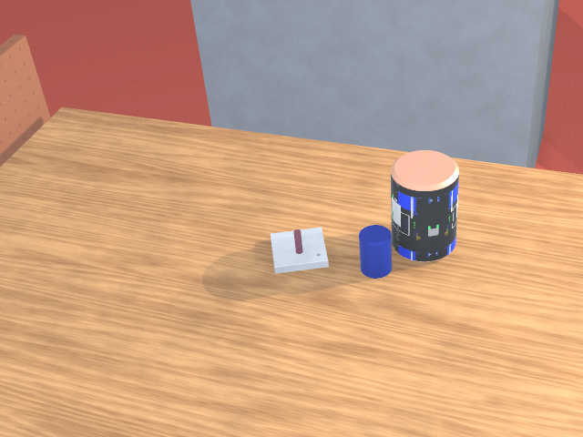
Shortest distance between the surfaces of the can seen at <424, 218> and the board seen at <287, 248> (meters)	0.078 m
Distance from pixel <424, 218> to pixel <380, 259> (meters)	0.066 m
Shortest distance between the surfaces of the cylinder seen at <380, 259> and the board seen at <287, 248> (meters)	0.036 m
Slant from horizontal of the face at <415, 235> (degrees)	90°
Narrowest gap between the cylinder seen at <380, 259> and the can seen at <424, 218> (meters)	0.014 m
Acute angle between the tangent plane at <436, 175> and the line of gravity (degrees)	90°
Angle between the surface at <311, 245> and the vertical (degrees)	90°
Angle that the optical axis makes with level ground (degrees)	39°
